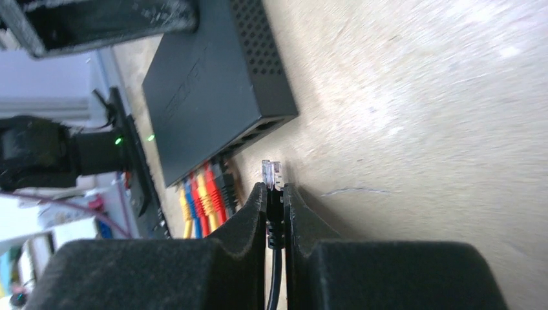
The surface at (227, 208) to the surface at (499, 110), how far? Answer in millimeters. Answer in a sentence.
The distance from the surface at (227, 208) to the surface at (499, 110) is 153 millimetres.
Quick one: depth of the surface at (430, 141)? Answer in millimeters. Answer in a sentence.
The surface at (430, 141) lies at roughly 96 millimetres from the camera.
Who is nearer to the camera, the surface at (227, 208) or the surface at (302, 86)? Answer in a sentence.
The surface at (227, 208) and the surface at (302, 86) differ in depth, and the closer of them is the surface at (302, 86).
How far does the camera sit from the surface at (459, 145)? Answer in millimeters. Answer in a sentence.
In camera coordinates, the surface at (459, 145) has a depth of 89 millimetres.
